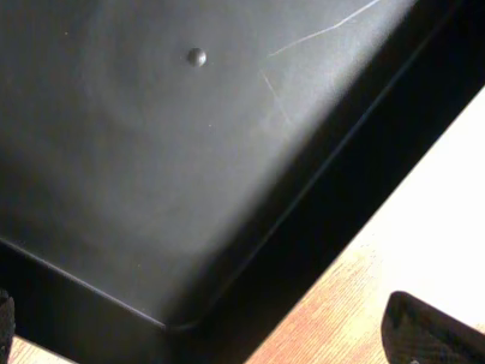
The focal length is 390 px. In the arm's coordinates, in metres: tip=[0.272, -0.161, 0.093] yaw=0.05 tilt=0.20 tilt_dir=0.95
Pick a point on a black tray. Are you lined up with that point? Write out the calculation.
Black tray: pixel (81, 163)
Going straight down, the gripper lands at: (171, 183)
Gap right in the image ≈ -0.041 m
Gap up in the image ≈ 0.012 m
Image right, in the arm's axes = (cos(yaw), sin(yaw)) = (cos(0.05), sin(0.05)) = (0.999, 0.050)
Image up, in the arm's axes = (-sin(yaw), cos(yaw)) = (-0.050, 0.999)
Move = gap right * image right + gap up * image up = -0.041 * (0.999, 0.050) + 0.012 * (-0.050, 0.999) = (-0.042, 0.010) m
Target = tip + move = (0.272, -0.161) + (-0.042, 0.010) = (0.230, -0.151) m
Length of the move = sqrt((-0.042)^2 + 0.010^2) = 0.043 m
Lined up (within 0.02 m)? 0.043 >= 0.02, so no
